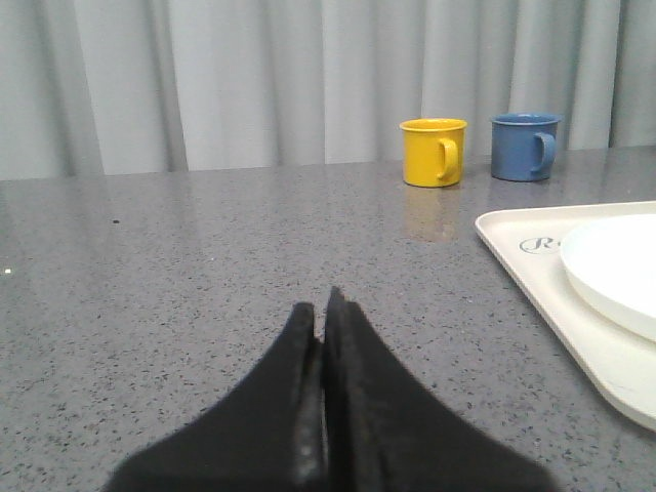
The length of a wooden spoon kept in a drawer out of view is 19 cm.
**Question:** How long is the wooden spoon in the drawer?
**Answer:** The wooden spoon is 19 cm long.

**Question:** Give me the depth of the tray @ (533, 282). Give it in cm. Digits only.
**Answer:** 34.1

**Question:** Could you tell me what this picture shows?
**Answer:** A speckled grey tabletop holds two mugs, one yellow and one blue, and a cream tray with a white dish on it, with dark gripper fingers in the foreground.

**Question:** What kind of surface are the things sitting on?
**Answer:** They are on a grey, speckled tabletop.

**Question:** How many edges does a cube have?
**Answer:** A cube has 12 edges.

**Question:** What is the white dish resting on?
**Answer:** A cream-coloured tray

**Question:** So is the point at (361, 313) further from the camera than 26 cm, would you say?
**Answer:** No.

